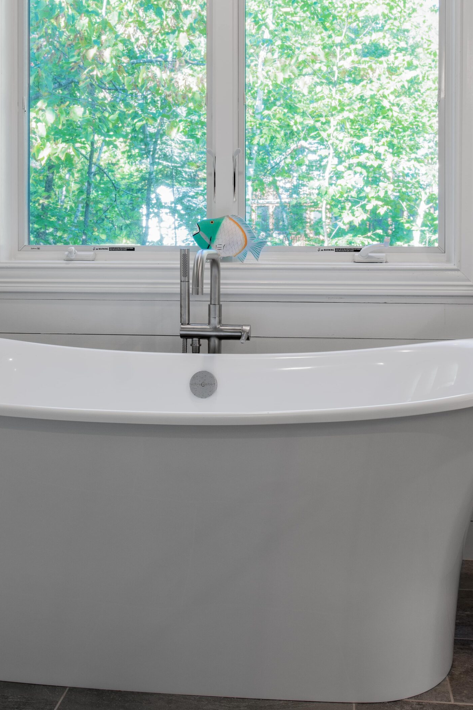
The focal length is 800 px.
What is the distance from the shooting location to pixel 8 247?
8.84 feet

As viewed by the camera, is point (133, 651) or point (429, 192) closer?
point (133, 651)

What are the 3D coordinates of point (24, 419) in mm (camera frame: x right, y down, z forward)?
(-431, 128, 1627)

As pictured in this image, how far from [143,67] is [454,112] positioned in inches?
40.4

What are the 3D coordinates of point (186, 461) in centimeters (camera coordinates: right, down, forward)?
(-10, 21, 165)

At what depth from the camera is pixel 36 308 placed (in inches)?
104

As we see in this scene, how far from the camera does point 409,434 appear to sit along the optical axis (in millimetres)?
1652

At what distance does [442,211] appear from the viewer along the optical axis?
2.61 m

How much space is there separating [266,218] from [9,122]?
95 cm

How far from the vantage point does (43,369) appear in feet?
7.45

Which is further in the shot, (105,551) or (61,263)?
(61,263)

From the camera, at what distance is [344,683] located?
1.84m

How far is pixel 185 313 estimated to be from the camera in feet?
8.00

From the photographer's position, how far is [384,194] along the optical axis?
2.62m

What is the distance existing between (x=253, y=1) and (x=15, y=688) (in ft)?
6.90

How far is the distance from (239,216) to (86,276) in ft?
1.79

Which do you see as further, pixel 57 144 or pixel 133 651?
pixel 57 144

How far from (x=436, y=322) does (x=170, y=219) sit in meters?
0.93

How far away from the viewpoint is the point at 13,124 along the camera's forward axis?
2660 millimetres

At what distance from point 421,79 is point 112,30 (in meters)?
1.05

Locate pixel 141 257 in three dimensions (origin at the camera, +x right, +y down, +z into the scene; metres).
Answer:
(-0.32, -0.33, 2.68)
